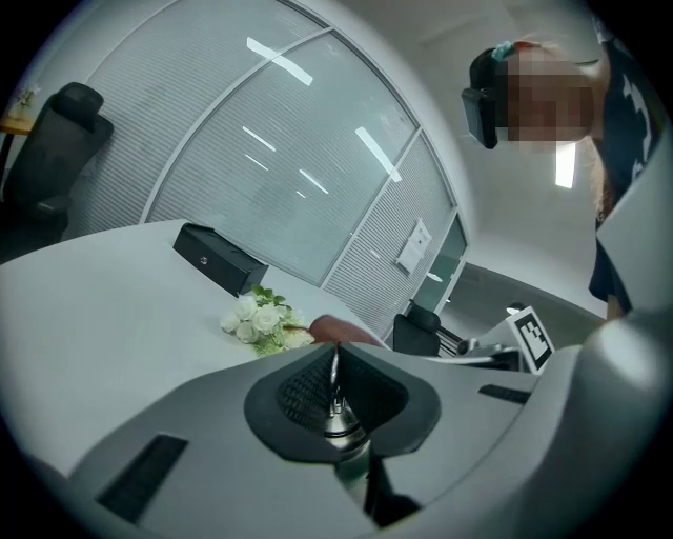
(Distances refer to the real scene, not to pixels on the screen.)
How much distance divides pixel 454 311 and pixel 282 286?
3.298m

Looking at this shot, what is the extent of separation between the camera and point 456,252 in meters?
2.122

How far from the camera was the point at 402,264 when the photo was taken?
56.15 inches

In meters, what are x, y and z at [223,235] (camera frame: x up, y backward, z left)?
(0.161, -0.712, 0.576)

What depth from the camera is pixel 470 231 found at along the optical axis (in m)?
2.132

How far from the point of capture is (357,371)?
86 mm

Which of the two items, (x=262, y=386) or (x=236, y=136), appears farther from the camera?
(x=236, y=136)

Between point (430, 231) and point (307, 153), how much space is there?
1.426 metres

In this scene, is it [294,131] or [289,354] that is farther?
[294,131]

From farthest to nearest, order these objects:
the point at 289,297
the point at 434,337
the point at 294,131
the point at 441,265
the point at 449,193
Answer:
1. the point at 441,265
2. the point at 449,193
3. the point at 434,337
4. the point at 294,131
5. the point at 289,297

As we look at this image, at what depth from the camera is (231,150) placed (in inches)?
23.62

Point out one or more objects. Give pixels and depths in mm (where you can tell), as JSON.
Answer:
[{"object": "black box", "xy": [218, 259], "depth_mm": 342}, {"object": "pale table", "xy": [95, 315]}]

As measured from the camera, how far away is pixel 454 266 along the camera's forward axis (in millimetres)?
2203

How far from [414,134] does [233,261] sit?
1.663 meters

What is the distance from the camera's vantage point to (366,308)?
54.87 inches

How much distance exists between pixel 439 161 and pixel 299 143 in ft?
4.778

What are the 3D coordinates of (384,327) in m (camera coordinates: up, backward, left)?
(-0.671, -1.628, -0.532)

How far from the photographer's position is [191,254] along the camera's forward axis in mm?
332
